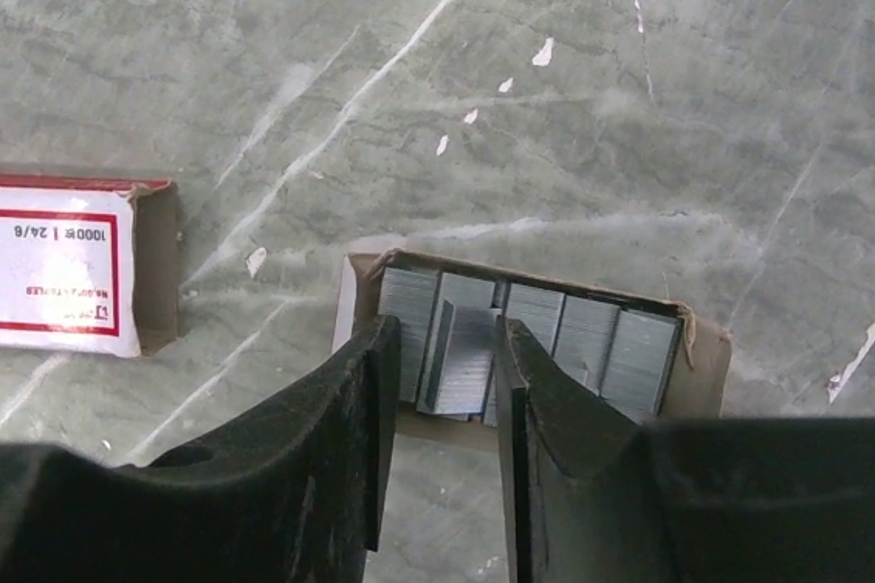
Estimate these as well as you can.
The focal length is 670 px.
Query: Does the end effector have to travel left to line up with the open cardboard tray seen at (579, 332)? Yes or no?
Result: no
